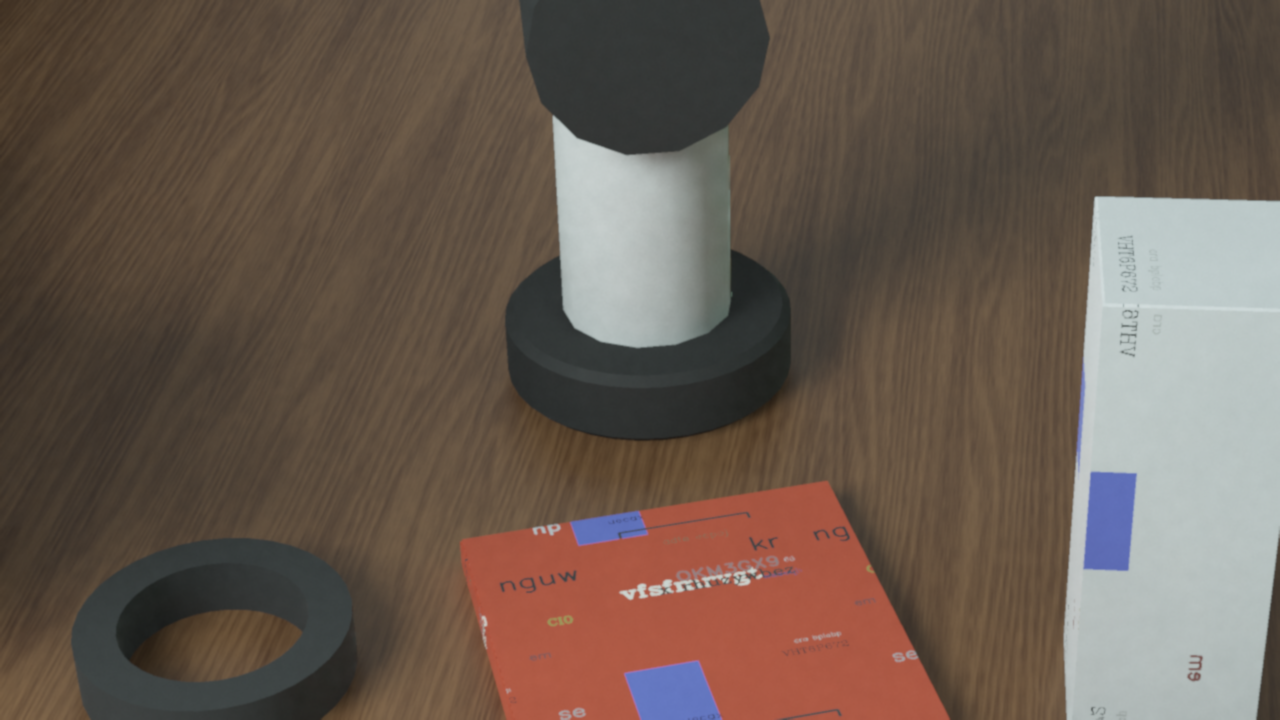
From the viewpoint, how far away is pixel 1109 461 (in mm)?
907

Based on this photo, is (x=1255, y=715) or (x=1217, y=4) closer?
(x=1255, y=715)

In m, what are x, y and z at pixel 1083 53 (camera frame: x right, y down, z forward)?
(0.254, -0.175, 1.494)

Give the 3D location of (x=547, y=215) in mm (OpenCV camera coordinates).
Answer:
(-48, -75, 1353)

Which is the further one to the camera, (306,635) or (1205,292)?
(306,635)

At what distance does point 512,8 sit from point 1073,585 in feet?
2.281

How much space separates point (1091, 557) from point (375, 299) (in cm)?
47.2

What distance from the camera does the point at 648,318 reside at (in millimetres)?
1168

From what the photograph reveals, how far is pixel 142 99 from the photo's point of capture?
1.482 meters

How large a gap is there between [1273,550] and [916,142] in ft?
1.733

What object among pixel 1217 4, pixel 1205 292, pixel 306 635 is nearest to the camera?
pixel 1205 292

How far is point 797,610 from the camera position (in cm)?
104.6

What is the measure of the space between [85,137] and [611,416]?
0.432m

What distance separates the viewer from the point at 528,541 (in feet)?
3.579

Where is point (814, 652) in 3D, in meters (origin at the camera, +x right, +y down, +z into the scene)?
(0.068, 0.115, 1.023)

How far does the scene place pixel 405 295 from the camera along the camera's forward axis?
4.230 ft

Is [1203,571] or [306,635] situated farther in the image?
[306,635]

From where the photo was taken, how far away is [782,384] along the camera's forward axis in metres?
1.203

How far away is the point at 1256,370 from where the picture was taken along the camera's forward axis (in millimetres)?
881

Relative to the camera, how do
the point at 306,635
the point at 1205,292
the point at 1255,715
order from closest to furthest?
the point at 1205,292 → the point at 1255,715 → the point at 306,635

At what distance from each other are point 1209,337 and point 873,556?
25.6 cm

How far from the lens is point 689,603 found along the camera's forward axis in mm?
1052

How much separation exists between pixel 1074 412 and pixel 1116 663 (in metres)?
0.246
